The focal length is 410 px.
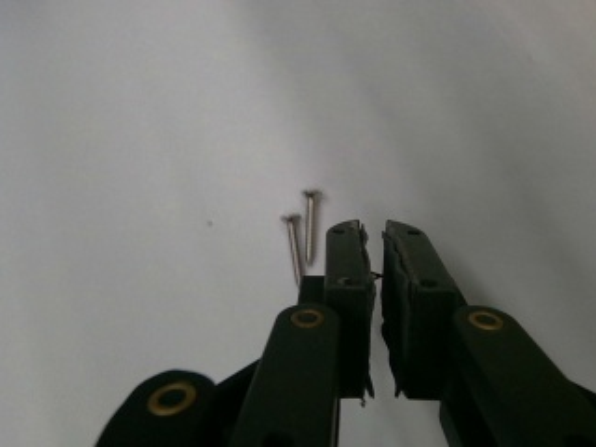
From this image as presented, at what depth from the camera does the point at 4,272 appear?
0.150 metres

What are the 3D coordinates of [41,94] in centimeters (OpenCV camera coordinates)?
(-10.2, -5.2, 17.1)

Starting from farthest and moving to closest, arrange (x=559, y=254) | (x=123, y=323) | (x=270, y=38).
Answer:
(x=270, y=38) → (x=123, y=323) → (x=559, y=254)

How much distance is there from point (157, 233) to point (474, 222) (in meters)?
0.106

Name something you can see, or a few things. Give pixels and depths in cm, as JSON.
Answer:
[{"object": "screws", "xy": [311, 222], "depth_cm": 13.3}]

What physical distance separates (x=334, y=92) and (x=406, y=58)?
0.029 metres

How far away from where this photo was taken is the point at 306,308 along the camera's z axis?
0.233 feet

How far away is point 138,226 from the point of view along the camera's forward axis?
0.146 metres

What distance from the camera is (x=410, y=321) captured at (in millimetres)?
71

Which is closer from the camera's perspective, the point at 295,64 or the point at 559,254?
the point at 559,254

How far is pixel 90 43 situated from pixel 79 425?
0.145 metres

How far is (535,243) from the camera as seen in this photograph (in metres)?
0.118

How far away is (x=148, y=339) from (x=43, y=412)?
3.9cm

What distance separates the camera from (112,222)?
14.8cm

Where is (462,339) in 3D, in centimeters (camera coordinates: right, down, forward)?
(2.5, 1.8, 6.0)

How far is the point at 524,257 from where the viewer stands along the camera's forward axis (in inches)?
4.64

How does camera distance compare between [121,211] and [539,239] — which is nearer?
[539,239]

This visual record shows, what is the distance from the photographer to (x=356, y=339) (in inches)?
2.91
